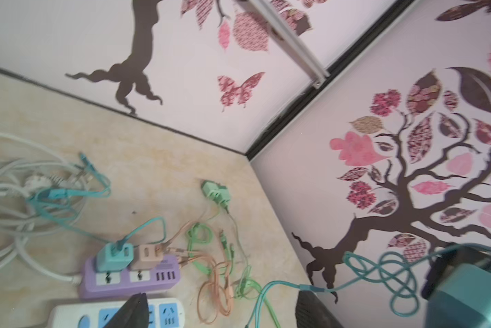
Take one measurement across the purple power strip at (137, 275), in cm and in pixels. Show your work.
Real span ≈ 15.8 cm
Opposite edges: (82, 278), (180, 274)
Span in pixels = sqrt((180 - 82)^2 + (278 - 274)^2) = 98 px
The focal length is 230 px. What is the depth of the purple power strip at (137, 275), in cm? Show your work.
Distance from the camera = focal length * real span / span in pixels = 230 * 15.8 / 98 = 37.1 cm
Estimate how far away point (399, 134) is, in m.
0.705
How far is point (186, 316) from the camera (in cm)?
42.0
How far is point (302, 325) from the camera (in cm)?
9.2
